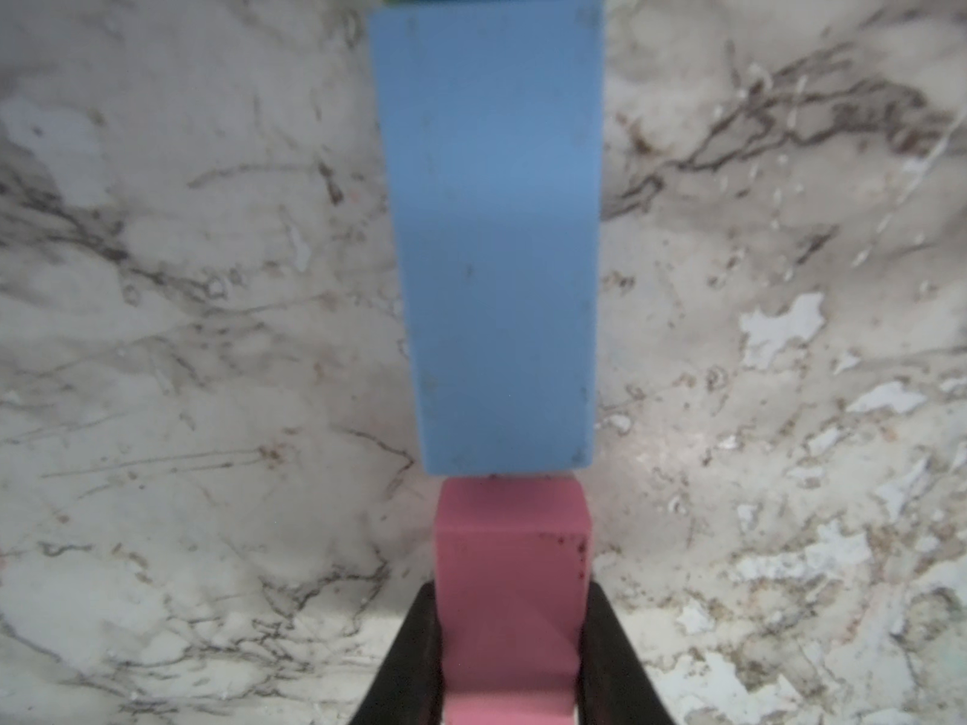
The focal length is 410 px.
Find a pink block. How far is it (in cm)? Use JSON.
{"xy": [502, 632], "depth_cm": 7.0}
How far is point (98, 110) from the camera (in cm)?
6.4
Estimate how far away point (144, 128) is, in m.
0.07
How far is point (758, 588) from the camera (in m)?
0.10
